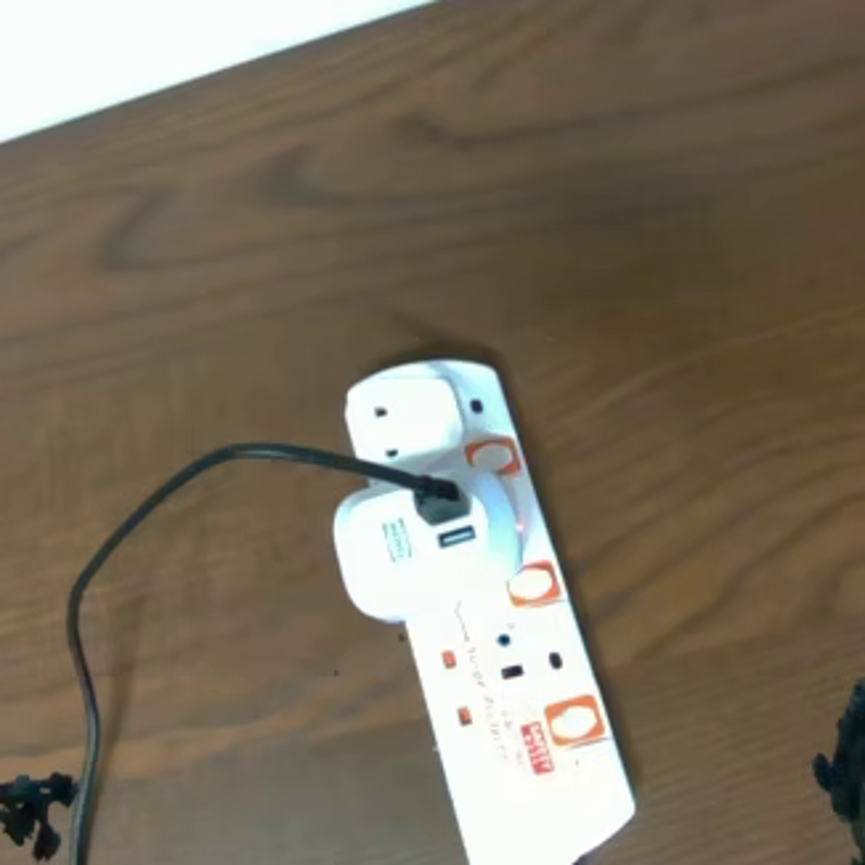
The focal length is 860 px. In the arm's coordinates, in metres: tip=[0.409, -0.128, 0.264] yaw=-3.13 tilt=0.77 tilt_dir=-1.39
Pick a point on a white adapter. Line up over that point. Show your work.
White adapter: pixel (404, 558)
Going straight down, the gripper lands at: (473, 769)
Gap right in the image ≈ -0.022 m
Gap up in the image ≈ 0.074 m
Image right, in the arm's axes = (cos(yaw), sin(yaw)) = (cos(-3.13), sin(-3.13)) = (-1.000, -0.012)
Image up, in the arm's axes = (-sin(yaw), cos(yaw)) = (0.012, -1.000)
Move = gap right * image right + gap up * image up = -0.022 * (-1.000, -0.012) + 0.074 * (0.012, -1.000) = (0.023, -0.074) m
Target = tip + move = (0.409, -0.128) + (0.023, -0.074) = (0.432, -0.202) m
Distance to move = sqrt(0.023^2 + (-0.074)^2) = 0.077 m
Lined up already (within 0.02 m)? 0.077 >= 0.02, so no
